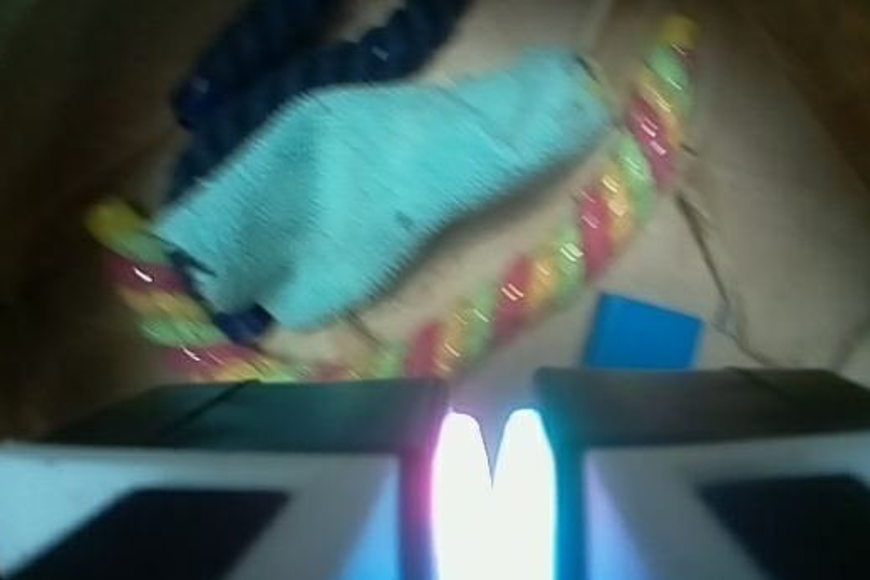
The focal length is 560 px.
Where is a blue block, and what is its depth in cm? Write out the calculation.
Pixel: (636, 332)
Edge pixels: (593, 328), (694, 353)
Apparent span = √((694 - 593)² + (353 - 328)²) = 104 px
True span ≈ 3.3 cm
Distance = focal length · true span / apparent span = 560 · 3.3 / 104 = 17.8 cm
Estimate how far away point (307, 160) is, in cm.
15.3
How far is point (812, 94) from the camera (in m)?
0.180
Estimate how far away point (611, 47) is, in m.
0.182
